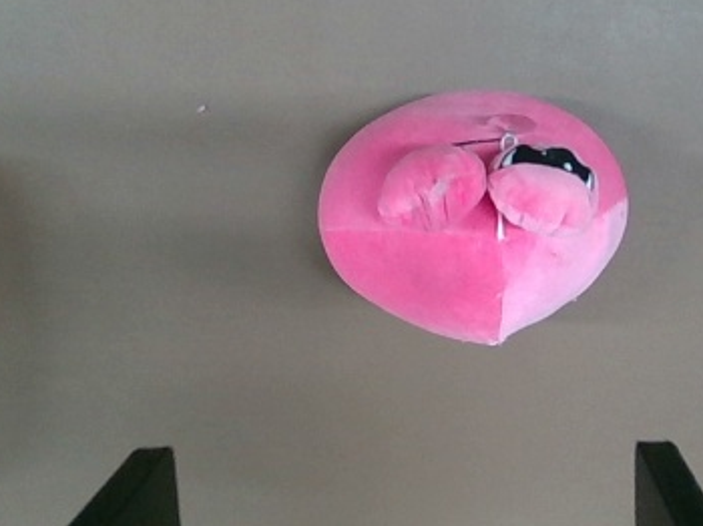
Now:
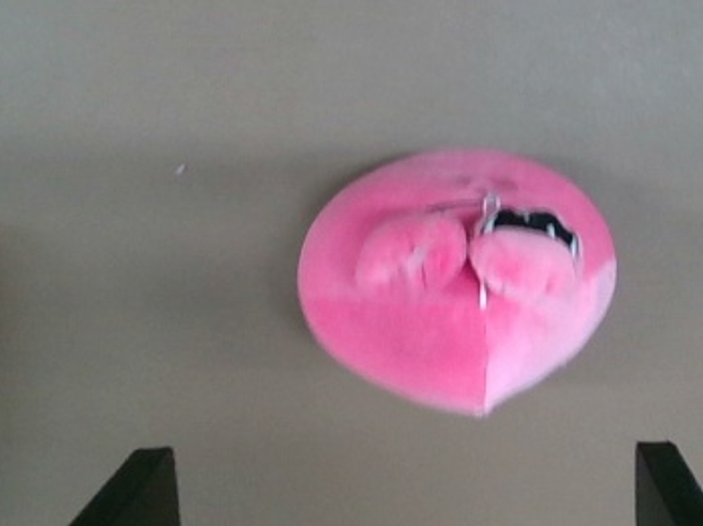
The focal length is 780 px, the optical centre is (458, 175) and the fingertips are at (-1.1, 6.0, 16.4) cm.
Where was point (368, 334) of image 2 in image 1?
[387, 265]
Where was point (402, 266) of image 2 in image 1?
[423, 198]
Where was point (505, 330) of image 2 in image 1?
[521, 262]
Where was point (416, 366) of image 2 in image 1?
[433, 297]
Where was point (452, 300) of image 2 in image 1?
[471, 231]
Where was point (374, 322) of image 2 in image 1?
[394, 253]
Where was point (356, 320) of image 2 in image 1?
[376, 251]
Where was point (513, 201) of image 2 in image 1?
[530, 139]
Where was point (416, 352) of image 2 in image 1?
[434, 283]
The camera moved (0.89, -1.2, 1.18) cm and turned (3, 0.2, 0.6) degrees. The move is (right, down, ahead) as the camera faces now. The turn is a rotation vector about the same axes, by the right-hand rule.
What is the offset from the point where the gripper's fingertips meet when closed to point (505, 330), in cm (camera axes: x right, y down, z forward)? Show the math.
In image 1: (521, 262)
Lens distortion: small
Corrected for the turn = (521, 262) rotated by (-3, -0.2, -0.6) degrees = (520, 303)
Parallax in y = 303 - 330 = -27 px
Pixels from centre = 303 - 175 = 128 px
Depth = (focal length * move down - pixels from centre * move ahead) / parallax = (780 * (-1.2) - 128 * 1.18) / (-27) = (-936 - 151.04) / (-27) = -1087.04 / (-27) = 40.3 cm
Right of the camera = (x - centre x) * depth / focal length = (505 - 458) * 40.3 / 780 = 2.4 cm
Down from the camera = (y - centre y) * depth / focal length = (330 - 175) * 40.3 / 780 = 8.0 cm
Offset = (right, down, depth) - fingertips = (2.4, 8.0, 40.3) - (-1.1, 6.0, 16.4) = (3.5, 2.0, 23.9) cm
Is that point where the fingertips would close? no
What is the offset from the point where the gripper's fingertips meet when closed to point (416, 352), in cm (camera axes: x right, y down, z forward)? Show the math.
In image 1: (434, 283)
Lens distortion: small
Corrected for the turn = (434, 283) rotated by (-3, -0.2, -0.6) degrees = (432, 325)
Parallax in y = 325 - 352 = -27 px
Pixels from centre = 325 - 175 = 150 px
Depth = (focal length * move down - pixels from centre * move ahead) / parallax = (780 * (-1.2) - 150 * 1.18) / (-27) = (-936 - 177) / (-27) = -1113 / (-27) = 41.2 cm
Right of the camera = (x - centre x) * depth / focal length = (416 - 458) * 41.2 / 780 = -2.2 cm
Down from the camera = (y - centre y) * depth / focal length = (352 - 175) * 41.2 / 780 = 9.3 cm
Offset = (right, down, depth) - fingertips = (-2.2, 9.3, 41.2) - (-1.1, 6.0, 16.4) = (-1.1, 3.3, 24.8) cm
Is that point where the fingertips would close? no
